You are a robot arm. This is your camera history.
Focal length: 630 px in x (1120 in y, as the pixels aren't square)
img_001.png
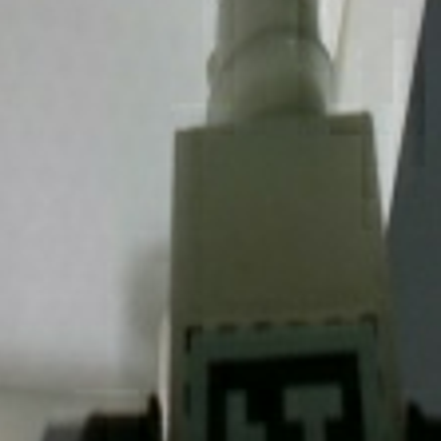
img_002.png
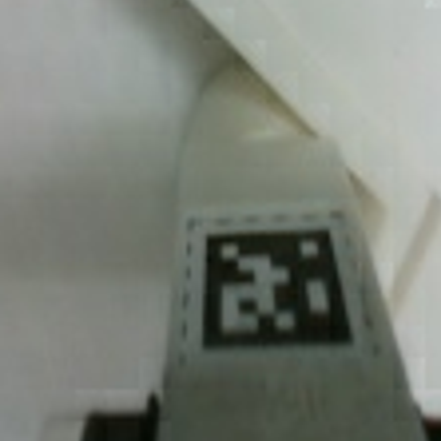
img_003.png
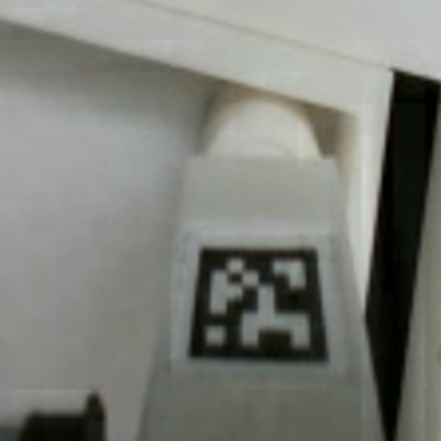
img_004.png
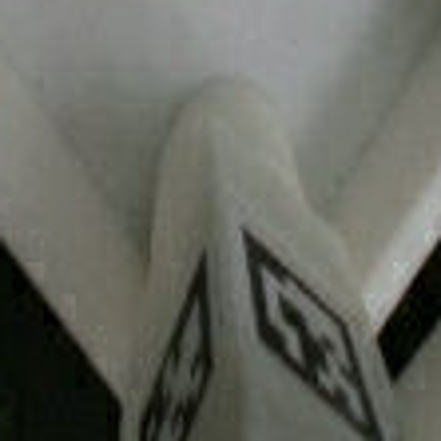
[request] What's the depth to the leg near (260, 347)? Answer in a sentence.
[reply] The estimated depth of the leg near (260, 347) from the camera is 7.4cm.
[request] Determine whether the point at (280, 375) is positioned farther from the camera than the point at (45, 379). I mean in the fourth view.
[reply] no
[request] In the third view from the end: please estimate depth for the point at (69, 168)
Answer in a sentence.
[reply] The point at (69, 168) has a depth from the camera of 15.1cm.
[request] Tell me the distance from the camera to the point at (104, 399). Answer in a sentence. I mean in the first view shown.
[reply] Relative to the camera, the point at (104, 399) sits at a depth of 26.3cm.
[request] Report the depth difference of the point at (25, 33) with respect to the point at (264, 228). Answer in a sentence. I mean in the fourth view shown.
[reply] Relative to the point at (264, 228), the point at (25, 33) is further back by 3.7cm.
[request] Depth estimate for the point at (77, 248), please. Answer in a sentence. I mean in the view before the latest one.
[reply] Along the camera's viewing axis, the point at (77, 248) is 17.6cm out.
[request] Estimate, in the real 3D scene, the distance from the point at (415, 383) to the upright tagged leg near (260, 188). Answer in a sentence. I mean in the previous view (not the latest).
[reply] A string stretched from the point at (415, 383) to the upright tagged leg near (260, 188) would measure 8.6cm.
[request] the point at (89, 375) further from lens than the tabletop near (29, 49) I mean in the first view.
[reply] yes
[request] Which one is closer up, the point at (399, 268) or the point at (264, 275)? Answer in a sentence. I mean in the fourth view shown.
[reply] Out of the point at (399, 268) and the point at (264, 275), closest to the camera is the point at (264, 275).
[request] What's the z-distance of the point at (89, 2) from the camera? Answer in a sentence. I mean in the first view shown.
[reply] Along the camera's viewing axis, the point at (89, 2) is 19.9cm out.
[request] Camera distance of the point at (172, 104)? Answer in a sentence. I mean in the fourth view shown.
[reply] The picture puts the point at (172, 104) at a depth of 14.1cm.
